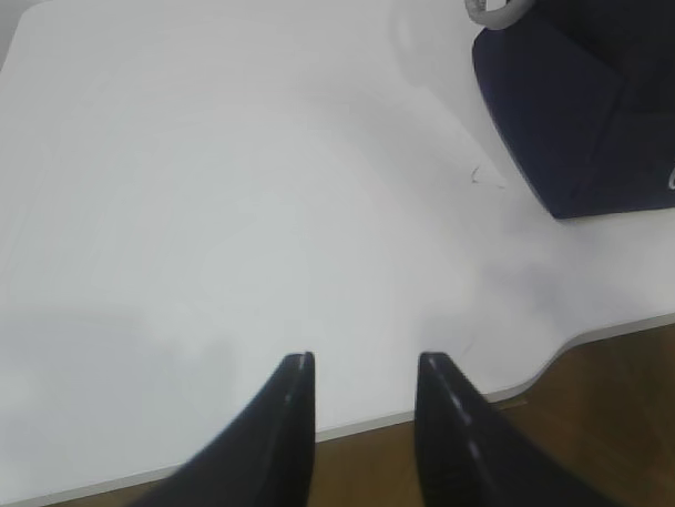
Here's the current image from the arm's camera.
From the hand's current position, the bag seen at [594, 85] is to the right.
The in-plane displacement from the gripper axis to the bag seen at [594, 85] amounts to 14 cm right and 5 cm up.
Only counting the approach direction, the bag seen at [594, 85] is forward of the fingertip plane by 24 cm.
